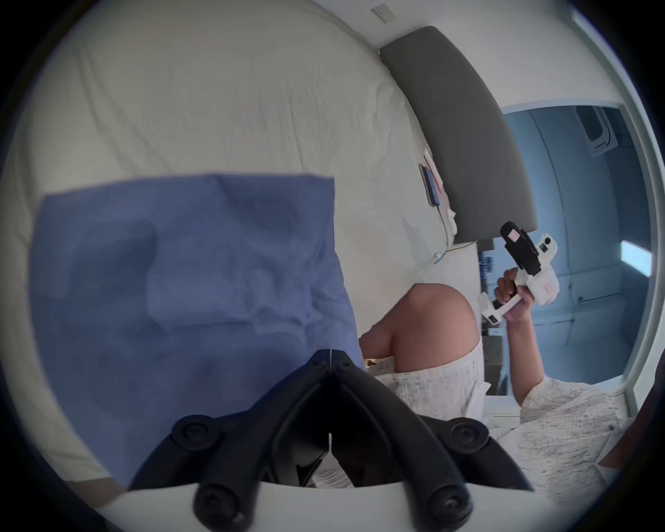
Am I right that the spot at (357, 228) is closer to the camera than the spot at (432, 297), or not? Format: JSON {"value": true}
Can you tell me whether the spot at (384, 360) or the spot at (197, 249) is closer to the camera? Format: JSON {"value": "spot at (197, 249)"}
From where this photo was taken, how far away is the spot at (343, 199)? I need it in cm. Format: JSON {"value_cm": 24.2}
distance camera the spot at (163, 207)
I need it in cm. Format: JSON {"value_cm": 9.7}
please estimate depth for the spot at (387, 240)
I need it in cm. Format: JSON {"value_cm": 31.4}
